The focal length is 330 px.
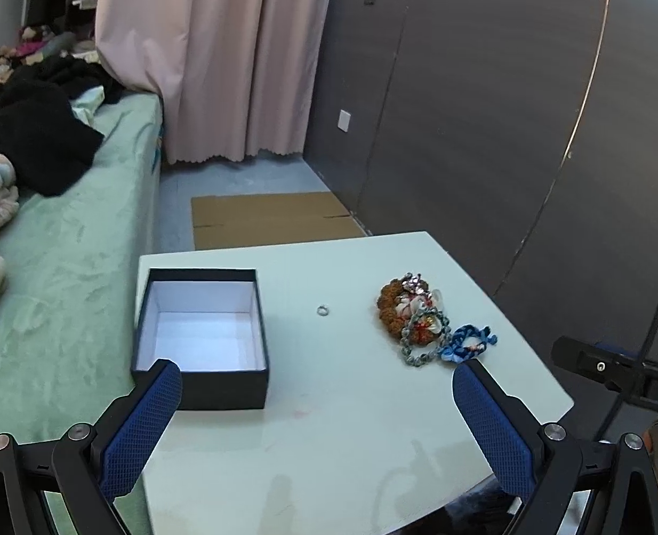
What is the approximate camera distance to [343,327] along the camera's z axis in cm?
34.7

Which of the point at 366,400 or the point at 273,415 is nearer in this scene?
the point at 273,415

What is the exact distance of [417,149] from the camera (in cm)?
100.3

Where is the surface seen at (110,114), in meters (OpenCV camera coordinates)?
(-0.710, -0.501, 0.812)

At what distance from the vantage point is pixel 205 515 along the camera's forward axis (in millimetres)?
170

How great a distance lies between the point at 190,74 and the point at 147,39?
271mm

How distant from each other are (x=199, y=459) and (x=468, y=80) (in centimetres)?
99.1

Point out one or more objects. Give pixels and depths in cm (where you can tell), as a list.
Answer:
- pale green cover [61, 279]: 29.8 cm
- blue braided cord bracelet [471, 344]
- dark panelled wall [499, 109]: 68.7 cm
- grey-green bead chain [419, 354]
- white rectangular table [313, 455]: 23.0 cm
- small silver ring [323, 310]

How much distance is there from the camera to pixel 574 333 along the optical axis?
575mm

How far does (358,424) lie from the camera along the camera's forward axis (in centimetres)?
25.9

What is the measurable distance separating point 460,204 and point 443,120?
0.858 feet

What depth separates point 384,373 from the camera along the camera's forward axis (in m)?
0.31

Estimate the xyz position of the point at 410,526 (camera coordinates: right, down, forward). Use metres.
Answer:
(0.070, 0.211, 0.201)

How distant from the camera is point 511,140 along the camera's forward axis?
676mm

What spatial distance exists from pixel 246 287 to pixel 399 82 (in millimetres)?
1028

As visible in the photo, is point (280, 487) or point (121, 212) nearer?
point (280, 487)

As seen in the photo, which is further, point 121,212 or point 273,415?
point 121,212

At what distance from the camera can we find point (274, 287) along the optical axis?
37.4cm
